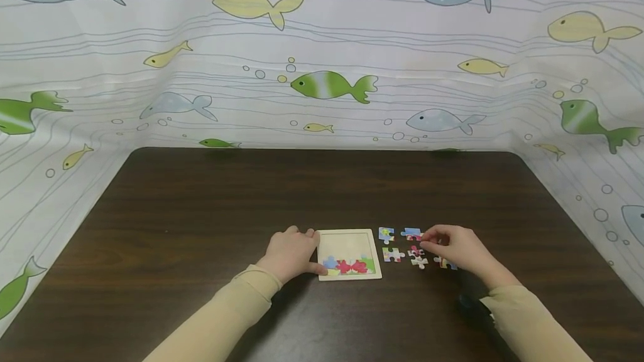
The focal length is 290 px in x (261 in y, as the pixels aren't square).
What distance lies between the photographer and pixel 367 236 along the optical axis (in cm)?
57.7

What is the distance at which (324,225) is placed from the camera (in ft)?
1.933

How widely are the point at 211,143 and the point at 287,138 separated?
19.7cm

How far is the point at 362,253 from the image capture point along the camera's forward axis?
1.806 ft

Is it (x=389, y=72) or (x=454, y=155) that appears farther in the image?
(x=454, y=155)

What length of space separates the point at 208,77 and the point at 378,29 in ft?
1.116

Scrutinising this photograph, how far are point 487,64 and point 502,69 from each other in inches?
1.17

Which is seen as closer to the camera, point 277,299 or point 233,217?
point 277,299

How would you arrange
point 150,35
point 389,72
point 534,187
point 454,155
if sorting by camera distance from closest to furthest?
point 150,35, point 389,72, point 534,187, point 454,155

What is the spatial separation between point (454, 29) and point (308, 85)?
0.284 m

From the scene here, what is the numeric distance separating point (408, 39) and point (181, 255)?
594mm

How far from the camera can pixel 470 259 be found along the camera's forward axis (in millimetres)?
458

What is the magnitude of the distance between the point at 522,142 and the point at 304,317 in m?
0.682

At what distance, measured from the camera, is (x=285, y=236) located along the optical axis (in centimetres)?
48.6

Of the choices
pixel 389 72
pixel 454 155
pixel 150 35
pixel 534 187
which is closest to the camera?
pixel 150 35

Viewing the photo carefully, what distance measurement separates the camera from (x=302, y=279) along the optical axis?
51.4 centimetres

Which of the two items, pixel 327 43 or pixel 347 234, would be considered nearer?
pixel 327 43

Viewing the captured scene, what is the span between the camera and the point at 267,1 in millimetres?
454

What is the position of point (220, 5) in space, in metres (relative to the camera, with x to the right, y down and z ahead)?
(-0.167, -0.320, 0.462)

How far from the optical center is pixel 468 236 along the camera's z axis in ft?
1.577

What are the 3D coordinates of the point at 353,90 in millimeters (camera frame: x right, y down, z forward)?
(64, -208, 590)

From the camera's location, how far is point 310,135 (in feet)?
2.295

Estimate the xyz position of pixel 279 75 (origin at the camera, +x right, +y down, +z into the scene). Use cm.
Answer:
(-8.4, -23.1, 56.2)
